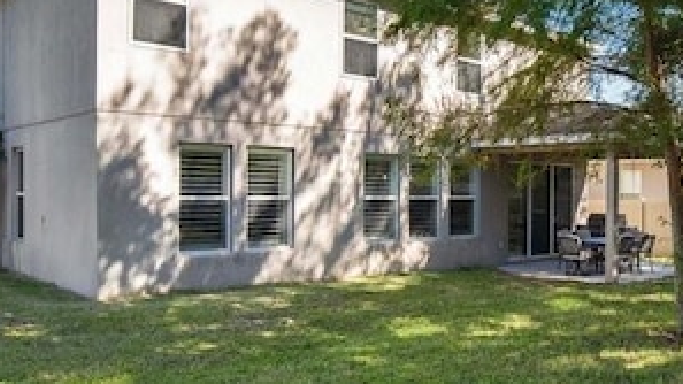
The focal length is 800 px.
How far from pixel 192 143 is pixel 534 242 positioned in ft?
26.6

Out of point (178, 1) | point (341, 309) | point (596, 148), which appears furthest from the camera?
point (178, 1)

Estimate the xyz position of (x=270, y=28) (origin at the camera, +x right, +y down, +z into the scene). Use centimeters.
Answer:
(-105, -255, 1313)

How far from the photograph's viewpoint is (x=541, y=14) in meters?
7.07

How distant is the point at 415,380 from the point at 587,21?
3567 millimetres

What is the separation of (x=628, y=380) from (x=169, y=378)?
12.2 ft

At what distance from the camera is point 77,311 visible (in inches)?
415

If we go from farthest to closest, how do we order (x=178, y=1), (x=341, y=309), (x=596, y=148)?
(x=178, y=1) > (x=341, y=309) > (x=596, y=148)

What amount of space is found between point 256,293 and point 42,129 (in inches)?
170

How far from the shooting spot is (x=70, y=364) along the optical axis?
7.51 meters

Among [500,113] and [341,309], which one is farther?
[341,309]

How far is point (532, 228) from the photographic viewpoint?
1706 centimetres

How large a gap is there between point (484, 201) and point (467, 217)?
47 cm

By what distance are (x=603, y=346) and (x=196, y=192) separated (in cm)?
704

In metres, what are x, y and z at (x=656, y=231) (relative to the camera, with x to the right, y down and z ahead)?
(8.43, 1.04, 20.40)

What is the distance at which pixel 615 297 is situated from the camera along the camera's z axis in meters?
10.9

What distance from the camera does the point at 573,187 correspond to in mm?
18023

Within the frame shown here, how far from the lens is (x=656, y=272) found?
556 inches

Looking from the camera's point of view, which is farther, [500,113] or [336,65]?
[336,65]

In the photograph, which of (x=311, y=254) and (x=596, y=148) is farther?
(x=311, y=254)

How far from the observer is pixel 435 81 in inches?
596

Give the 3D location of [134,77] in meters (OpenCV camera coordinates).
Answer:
(-2.77, -1.57, 11.89)

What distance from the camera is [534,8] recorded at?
7069mm
